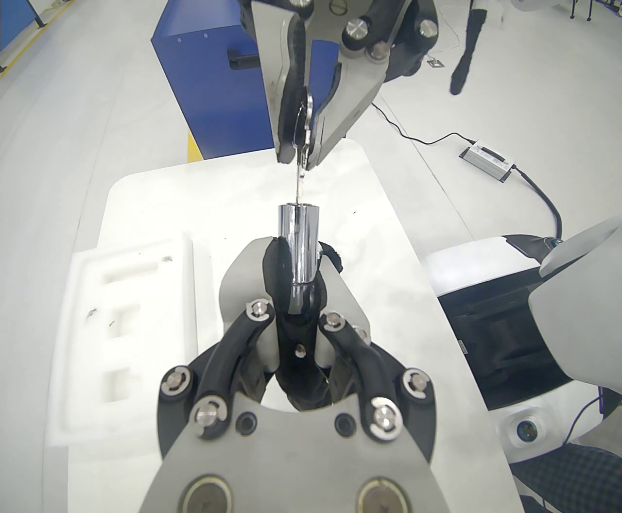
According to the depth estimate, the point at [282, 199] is 485 mm from the camera.
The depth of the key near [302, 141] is 90 mm.
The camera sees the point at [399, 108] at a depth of 1578 mm.
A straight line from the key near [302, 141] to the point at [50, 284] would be 1557 mm long.
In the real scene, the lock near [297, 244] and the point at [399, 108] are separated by 1945 mm, point to point.
